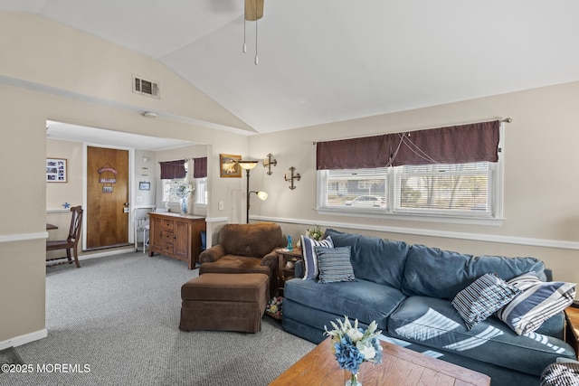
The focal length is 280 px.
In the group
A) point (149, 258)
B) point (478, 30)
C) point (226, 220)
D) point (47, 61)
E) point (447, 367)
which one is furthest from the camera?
point (149, 258)

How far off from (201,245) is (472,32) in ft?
15.8

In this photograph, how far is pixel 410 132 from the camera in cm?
327

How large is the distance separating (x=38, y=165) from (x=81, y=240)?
3.62 m

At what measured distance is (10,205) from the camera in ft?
8.33

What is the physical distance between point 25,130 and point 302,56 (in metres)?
2.72

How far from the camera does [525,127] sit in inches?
104

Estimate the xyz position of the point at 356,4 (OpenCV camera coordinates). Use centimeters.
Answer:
(53, -148, 220)

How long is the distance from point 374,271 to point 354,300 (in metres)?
0.56

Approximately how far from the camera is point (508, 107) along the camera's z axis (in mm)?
2732

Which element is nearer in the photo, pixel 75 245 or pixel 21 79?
pixel 21 79

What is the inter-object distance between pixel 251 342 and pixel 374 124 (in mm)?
2865

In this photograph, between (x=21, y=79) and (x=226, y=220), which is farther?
(x=226, y=220)

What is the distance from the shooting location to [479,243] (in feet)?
9.46

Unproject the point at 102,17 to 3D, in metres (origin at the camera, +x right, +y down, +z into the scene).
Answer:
(-1.72, -1.61, 2.58)

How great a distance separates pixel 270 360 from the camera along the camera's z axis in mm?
2387

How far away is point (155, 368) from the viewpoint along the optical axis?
228 centimetres

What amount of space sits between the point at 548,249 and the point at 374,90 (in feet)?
7.40

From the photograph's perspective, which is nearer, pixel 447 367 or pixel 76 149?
pixel 447 367

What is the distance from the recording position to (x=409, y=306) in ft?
7.78

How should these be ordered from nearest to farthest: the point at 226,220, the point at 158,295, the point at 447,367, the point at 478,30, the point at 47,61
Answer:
the point at 447,367, the point at 478,30, the point at 47,61, the point at 158,295, the point at 226,220

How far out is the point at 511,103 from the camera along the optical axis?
272 cm

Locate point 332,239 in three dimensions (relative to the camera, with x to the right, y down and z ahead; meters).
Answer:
(0.51, 0.55, 3.35)
